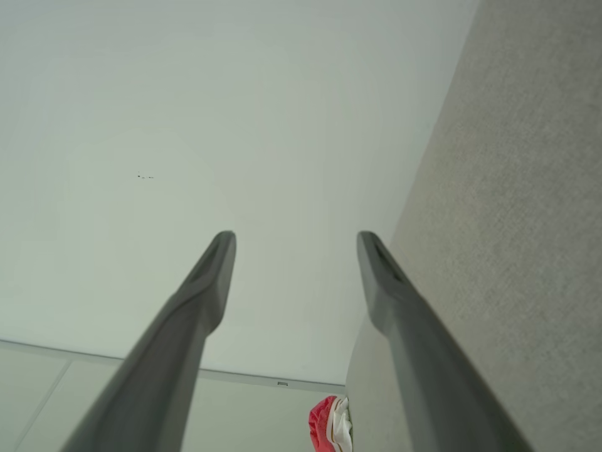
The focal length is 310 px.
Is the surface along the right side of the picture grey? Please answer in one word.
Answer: Yes
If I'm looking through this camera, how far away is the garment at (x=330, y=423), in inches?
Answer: 24.8
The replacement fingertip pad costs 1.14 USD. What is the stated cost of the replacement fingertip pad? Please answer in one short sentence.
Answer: The replacement fingertip pad costs 1.14 USD.
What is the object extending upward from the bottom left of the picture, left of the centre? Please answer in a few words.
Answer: A grey gripper finger
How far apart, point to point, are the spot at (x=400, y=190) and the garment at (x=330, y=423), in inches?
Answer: 19.8
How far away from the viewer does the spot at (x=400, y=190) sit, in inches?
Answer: 24.9
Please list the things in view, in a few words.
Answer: Two gripper fingers, white panels, grey surface, red and white fabric-like item
